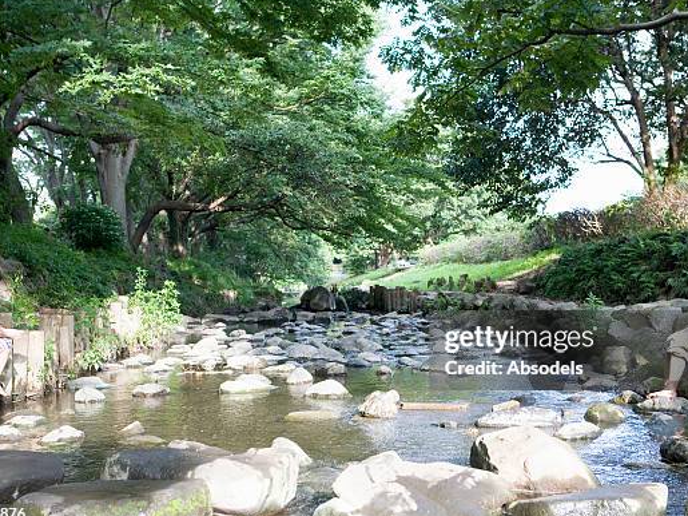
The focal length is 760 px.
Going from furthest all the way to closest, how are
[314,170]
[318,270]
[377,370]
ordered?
[318,270], [314,170], [377,370]

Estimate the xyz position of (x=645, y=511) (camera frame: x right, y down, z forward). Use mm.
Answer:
(1588, 1332, 3949)

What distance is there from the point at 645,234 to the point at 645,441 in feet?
26.8

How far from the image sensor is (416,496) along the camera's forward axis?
4129 millimetres

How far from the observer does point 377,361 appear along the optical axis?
11.2m

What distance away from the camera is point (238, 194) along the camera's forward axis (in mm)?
21770

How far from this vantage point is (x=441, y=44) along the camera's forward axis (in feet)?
26.9

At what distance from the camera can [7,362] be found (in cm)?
758

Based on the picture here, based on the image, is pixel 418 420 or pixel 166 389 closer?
pixel 418 420

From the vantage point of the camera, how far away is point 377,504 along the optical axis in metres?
4.02

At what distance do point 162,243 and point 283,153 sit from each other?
9.91 meters

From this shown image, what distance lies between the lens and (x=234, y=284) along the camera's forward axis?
25541 mm

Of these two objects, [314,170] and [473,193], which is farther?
[473,193]

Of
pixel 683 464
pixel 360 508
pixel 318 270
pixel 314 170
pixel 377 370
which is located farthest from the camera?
pixel 318 270

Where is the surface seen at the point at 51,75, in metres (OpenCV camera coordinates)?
(-4.59, -2.86, 11.94)

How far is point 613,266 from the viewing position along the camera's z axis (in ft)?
43.4

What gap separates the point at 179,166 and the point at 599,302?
14340 millimetres

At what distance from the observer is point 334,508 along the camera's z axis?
3985mm

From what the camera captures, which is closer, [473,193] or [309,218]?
[309,218]

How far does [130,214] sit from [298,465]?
18479mm

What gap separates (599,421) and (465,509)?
2.97 meters

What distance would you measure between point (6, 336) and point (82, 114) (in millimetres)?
7239

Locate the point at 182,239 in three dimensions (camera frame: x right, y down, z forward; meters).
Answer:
(-5.44, -0.61, 25.54)
